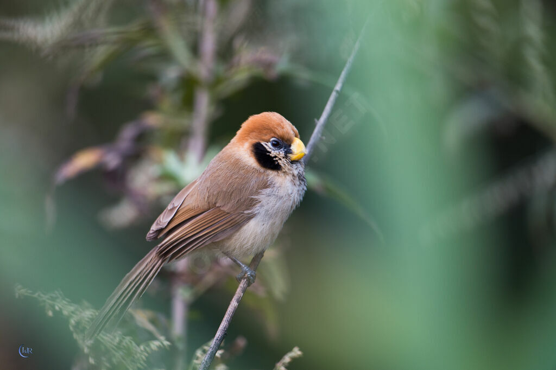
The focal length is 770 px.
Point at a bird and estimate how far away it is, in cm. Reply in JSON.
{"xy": [223, 208], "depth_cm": 46.5}
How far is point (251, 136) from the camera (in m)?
0.461
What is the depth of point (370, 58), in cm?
37.1
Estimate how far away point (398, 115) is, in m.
0.360
